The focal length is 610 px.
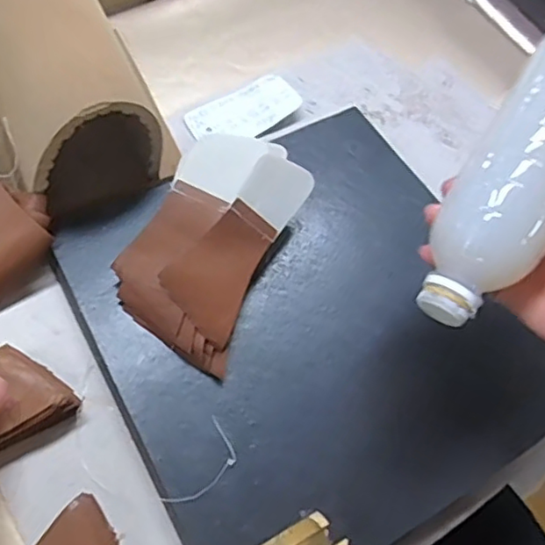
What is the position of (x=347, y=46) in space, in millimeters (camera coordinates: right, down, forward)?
(74, -229, 616)

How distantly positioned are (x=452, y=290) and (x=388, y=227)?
170 mm

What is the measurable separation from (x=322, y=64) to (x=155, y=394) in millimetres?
368

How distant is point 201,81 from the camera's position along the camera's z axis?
0.560 m

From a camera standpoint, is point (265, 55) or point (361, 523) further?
point (265, 55)

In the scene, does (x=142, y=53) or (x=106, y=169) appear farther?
(x=142, y=53)

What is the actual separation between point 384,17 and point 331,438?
1.462ft

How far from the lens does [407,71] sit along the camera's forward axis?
612 millimetres

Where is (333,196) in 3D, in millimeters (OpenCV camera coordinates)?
(50, -65, 514)

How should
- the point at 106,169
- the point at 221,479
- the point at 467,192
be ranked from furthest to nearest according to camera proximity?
the point at 106,169
the point at 221,479
the point at 467,192

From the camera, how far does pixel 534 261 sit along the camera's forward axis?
351 millimetres

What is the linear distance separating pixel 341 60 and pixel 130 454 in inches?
16.62

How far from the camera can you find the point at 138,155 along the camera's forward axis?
0.489 m

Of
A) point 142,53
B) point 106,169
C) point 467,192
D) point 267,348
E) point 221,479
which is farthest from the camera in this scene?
point 142,53

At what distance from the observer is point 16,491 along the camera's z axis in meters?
0.393

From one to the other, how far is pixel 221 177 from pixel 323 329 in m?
0.135

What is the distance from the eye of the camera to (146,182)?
0.496 metres

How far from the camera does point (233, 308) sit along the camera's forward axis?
43.2 cm

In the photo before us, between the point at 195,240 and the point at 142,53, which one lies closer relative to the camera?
the point at 195,240

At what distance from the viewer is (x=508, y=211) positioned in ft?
1.103

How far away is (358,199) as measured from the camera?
513mm

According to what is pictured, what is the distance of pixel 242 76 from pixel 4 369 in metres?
0.347

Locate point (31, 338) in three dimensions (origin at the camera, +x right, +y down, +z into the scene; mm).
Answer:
(-179, 49, 438)
